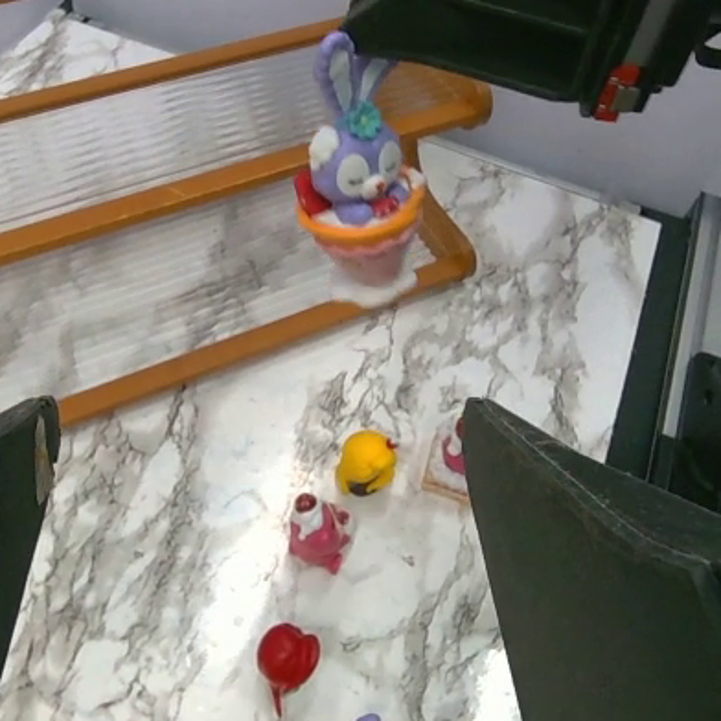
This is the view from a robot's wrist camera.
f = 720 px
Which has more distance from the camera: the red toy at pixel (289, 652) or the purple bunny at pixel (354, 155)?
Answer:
red toy
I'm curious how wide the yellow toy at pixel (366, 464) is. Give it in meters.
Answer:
0.038
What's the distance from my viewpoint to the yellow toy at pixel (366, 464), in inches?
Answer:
18.7
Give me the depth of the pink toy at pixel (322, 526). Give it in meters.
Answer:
0.444
